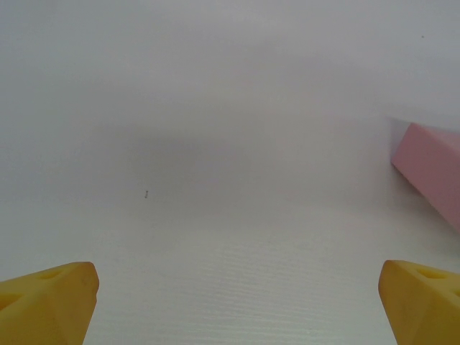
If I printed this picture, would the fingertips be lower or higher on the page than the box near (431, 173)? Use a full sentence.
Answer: The fingertips are lower in the picture.
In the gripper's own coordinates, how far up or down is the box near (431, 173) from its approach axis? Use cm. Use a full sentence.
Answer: In gripper coordinates, the vertical correction needed to align with the box near (431, 173) is 3 cm down.
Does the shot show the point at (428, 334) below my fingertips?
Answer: Yes.
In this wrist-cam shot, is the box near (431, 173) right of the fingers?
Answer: Yes.
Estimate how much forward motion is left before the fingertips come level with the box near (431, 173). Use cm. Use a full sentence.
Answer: For the fingertips to be even with the box near (431, 173), the arm must advance 13 cm.
